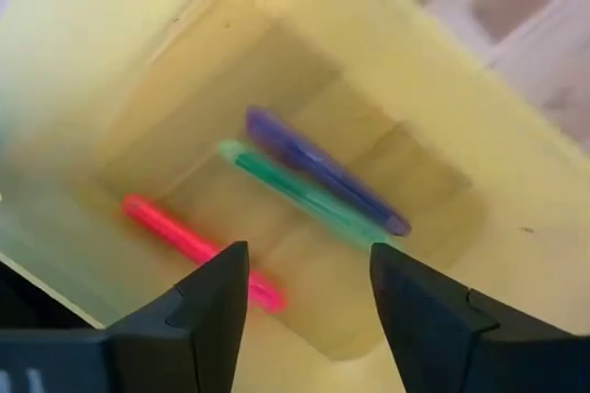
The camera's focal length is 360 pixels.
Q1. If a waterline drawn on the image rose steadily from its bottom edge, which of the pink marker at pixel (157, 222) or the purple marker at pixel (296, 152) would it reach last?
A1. The purple marker

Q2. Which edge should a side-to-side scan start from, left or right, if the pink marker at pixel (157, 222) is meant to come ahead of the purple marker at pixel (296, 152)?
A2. Left

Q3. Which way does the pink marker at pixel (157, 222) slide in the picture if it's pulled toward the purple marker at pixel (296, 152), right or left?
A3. Right

